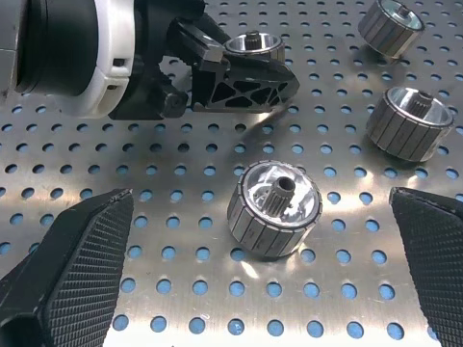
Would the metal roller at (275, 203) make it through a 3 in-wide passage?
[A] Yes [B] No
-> [A]
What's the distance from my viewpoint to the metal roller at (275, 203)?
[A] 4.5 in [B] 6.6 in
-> [B]
